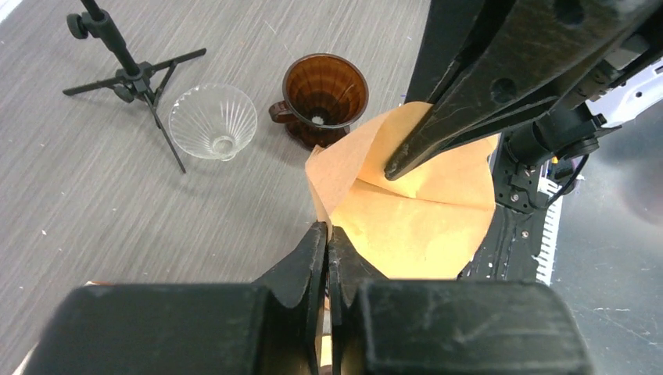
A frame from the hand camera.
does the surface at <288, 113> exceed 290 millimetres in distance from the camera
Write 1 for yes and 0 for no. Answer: 1
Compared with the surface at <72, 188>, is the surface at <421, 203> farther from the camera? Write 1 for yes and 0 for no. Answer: 0
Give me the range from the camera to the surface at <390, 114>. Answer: 136 millimetres
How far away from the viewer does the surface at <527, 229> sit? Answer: 491 millimetres
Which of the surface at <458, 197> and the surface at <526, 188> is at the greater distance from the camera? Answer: the surface at <526, 188>
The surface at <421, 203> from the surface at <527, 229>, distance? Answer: 392 millimetres
